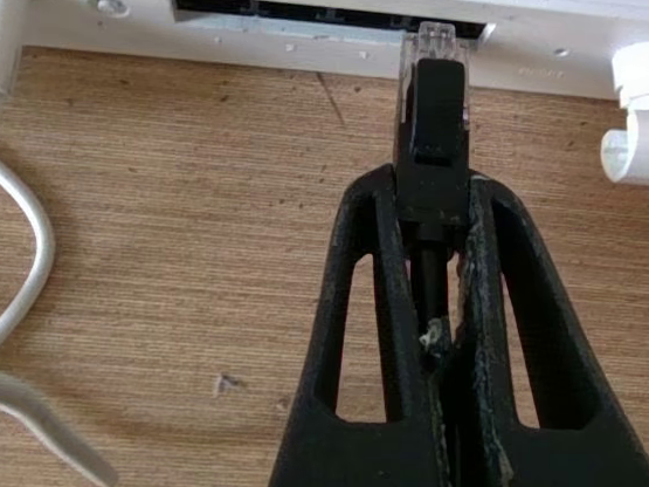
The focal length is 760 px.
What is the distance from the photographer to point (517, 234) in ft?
0.358

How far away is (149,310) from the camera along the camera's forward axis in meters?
0.146

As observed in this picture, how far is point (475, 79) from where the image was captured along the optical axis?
156 mm

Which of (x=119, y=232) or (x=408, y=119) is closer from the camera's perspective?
(x=408, y=119)

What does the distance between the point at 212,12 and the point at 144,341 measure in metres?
0.063

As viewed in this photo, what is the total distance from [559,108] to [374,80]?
4.0 cm

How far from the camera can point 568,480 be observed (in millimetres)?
74

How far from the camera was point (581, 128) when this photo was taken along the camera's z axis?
0.160 meters

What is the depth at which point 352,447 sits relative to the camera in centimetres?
8.0

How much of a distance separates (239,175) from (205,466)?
0.056 metres

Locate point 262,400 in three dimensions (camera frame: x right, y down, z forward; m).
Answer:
(-0.011, 0.029, 0.143)

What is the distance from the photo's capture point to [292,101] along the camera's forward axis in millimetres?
156

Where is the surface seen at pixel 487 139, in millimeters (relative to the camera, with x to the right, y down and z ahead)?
(35, -22, 158)

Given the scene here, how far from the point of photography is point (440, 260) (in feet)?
0.371

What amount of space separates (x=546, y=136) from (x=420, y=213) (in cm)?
5.9

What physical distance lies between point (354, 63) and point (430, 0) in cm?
2.8

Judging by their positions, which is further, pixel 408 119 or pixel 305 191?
pixel 305 191

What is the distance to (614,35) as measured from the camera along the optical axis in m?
0.131

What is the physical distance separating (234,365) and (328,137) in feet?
0.162

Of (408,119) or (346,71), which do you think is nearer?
(408,119)

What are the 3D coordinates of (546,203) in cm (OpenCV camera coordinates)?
(4.7, -0.9, 15.6)
